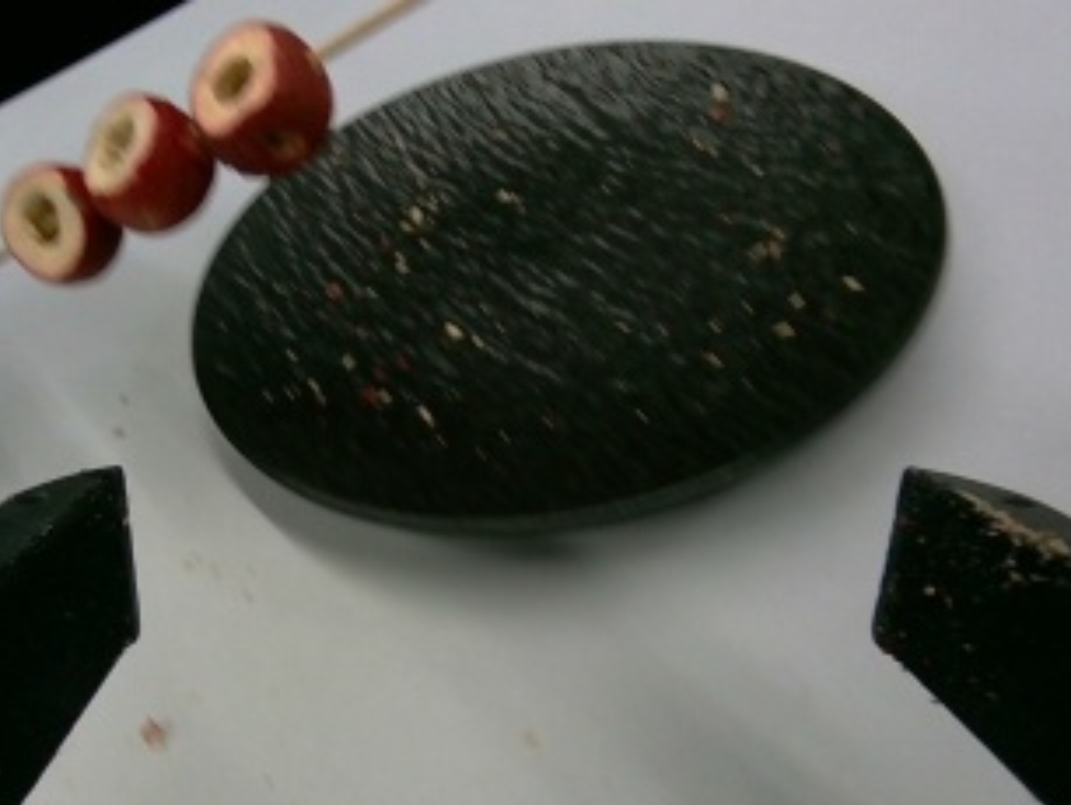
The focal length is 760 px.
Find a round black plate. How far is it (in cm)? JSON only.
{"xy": [586, 274], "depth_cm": 22.1}
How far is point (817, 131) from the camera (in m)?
0.218
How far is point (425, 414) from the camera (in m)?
0.200
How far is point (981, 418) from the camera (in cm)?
17.2
